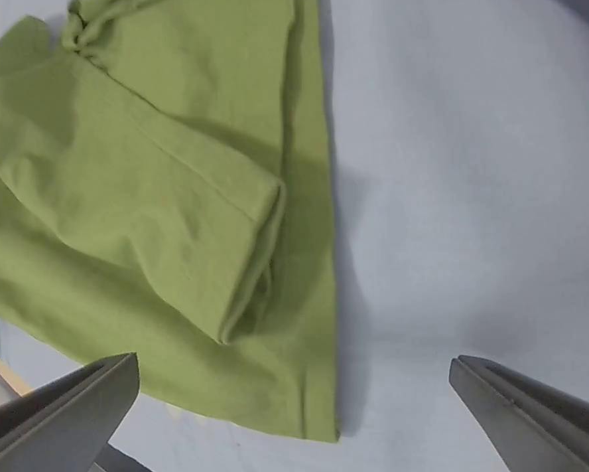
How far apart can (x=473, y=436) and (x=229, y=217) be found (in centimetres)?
10.6

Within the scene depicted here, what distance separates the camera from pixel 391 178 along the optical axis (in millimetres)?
109

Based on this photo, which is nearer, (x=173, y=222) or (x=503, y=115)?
(x=503, y=115)

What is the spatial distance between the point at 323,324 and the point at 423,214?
1.94 inches

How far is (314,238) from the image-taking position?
11.8 cm

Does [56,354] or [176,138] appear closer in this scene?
[176,138]

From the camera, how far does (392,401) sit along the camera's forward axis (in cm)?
10.9

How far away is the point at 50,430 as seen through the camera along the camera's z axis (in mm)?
54

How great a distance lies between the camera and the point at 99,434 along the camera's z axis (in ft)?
0.234

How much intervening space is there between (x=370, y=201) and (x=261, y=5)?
9.9 centimetres

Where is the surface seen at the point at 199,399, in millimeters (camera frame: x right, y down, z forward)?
(-39, 68, 135)

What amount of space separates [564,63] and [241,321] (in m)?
0.137

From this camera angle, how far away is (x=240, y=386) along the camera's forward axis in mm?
127

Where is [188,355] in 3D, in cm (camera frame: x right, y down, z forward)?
(-4.2, 4.9, 13.4)

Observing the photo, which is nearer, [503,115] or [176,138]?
[503,115]

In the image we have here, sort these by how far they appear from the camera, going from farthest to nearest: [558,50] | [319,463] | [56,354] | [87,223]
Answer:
[56,354]
[87,223]
[319,463]
[558,50]

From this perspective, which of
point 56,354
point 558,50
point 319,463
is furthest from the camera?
point 56,354

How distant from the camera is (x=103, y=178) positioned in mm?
172

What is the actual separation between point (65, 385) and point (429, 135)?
12.1 cm

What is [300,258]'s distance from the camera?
12.1cm

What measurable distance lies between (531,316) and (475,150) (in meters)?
0.052

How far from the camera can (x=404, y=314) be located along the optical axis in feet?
0.350

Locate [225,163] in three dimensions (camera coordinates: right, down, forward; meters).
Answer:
(-0.024, -0.025, 0.116)
